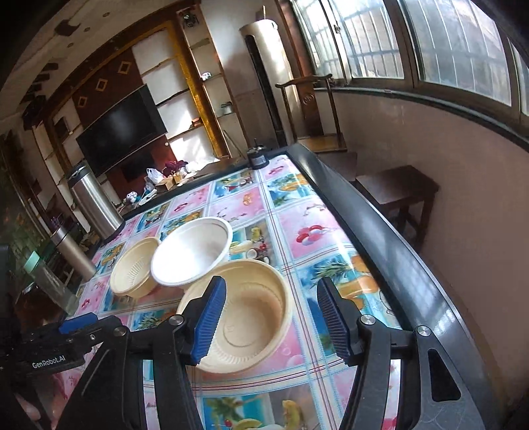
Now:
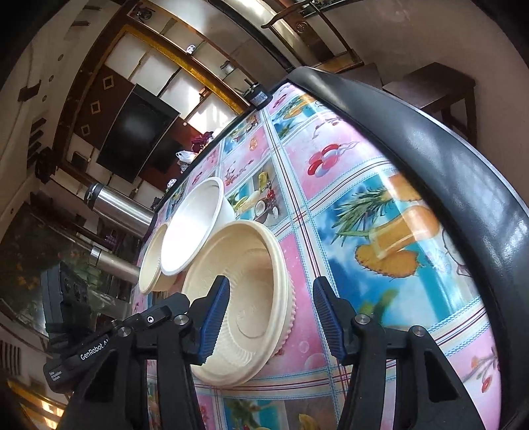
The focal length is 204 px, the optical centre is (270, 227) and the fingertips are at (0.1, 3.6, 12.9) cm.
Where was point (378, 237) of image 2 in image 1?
[341, 288]
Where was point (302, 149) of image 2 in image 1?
[294, 221]
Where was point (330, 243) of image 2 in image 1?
[309, 288]
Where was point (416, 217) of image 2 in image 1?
[365, 281]
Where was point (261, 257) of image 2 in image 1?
[256, 289]
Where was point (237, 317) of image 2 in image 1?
[225, 331]
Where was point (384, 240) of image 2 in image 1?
[345, 290]
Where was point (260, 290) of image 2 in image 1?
[249, 313]
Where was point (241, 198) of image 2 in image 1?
[232, 242]
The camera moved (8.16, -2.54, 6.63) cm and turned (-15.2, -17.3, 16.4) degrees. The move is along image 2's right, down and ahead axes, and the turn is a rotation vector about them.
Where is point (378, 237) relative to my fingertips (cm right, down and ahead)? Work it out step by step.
In image 1: (341, 288)
Lens distortion: significant, but it mostly cancels in the depth
With the camera's turn undone = (341, 288) rotated by (15.2, 17.3, -16.4) degrees = (426, 203)
Disparity in x = 426 - 378 = 48 px
Pixels from centre = 426 - 270 = 156 px
Depth = (focal length * move right - pixels from centre * move ahead) / disparity = (204 * 8.16 - 156 * 6.63) / 48 = (1664.64 - 1034.28) / 48 = 630.36 / 48 = 13.1 cm
Right of the camera ≈ 7.7 cm
Down from the camera ≈ 0.7 cm
Offset = (right, down, depth) - fingertips = (7.7, 0.7, 13.1) - (0.1, 3.6, 12.9) = (7.6, -2.9, 0.2) cm
Would closing now pinch that exact spot? no
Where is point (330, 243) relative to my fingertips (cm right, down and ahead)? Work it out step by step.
In image 1: (309, 288)
Lens distortion: small
With the camera's turn undone = (309, 288) rotated by (15.2, 17.3, -16.4) degrees = (385, 213)
Disparity in x = 385 - 330 = 55 px
Pixels from centre = 385 - 270 = 115 px
Depth = (focal length * move right - pixels from centre * move ahead) / disparity = (204 * 8.16 - 115 * 6.63) / 55 = (1664.64 - 762.45) / 55 = 902.19 / 55 = 16.4 cm
Right of the camera ≈ 5.0 cm
Down from the camera ≈ 1.3 cm
Offset = (right, down, depth) - fingertips = (5.0, 1.3, 16.4) - (0.1, 3.6, 12.9) = (4.9, -2.3, 3.5) cm
Would closing now pinch that exact spot? no
